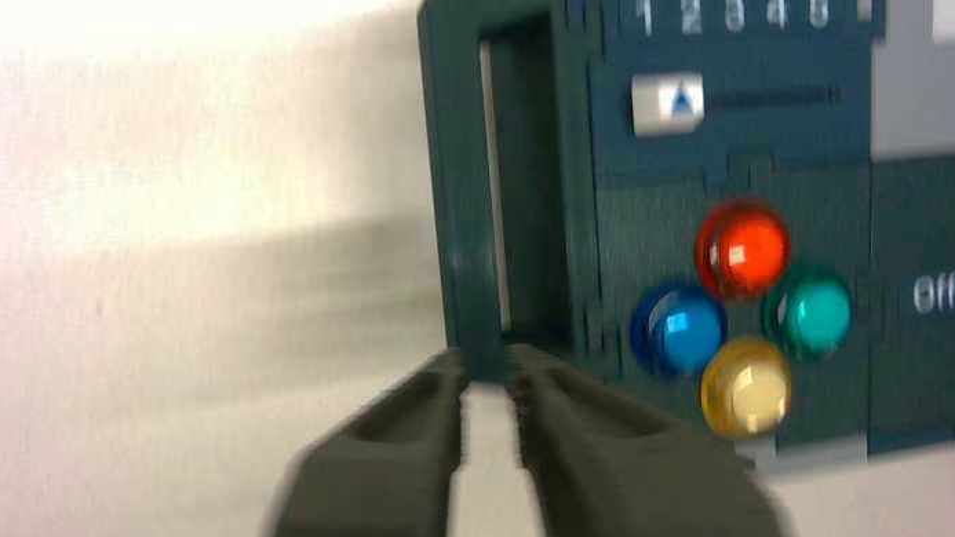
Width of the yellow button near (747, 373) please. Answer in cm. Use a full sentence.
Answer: The real-world width of the yellow button near (747, 373) is close to 3 centimeters.
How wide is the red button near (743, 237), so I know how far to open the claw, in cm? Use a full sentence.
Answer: The red button near (743, 237) is roughly 3 centimeters across.
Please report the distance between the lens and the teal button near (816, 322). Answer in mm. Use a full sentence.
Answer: The teal button near (816, 322) has a depth from the camera of 195 millimeters.
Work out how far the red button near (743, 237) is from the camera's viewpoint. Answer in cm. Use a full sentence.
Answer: From where the picture was taken, the red button near (743, 237) is about 19 centimeters away.
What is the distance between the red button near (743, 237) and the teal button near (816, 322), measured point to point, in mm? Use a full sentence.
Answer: The distance from the red button near (743, 237) to the teal button near (816, 322) is 40 millimeters.
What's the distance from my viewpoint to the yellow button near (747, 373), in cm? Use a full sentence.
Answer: The range from the camera to the yellow button near (747, 373) is 19 centimeters.
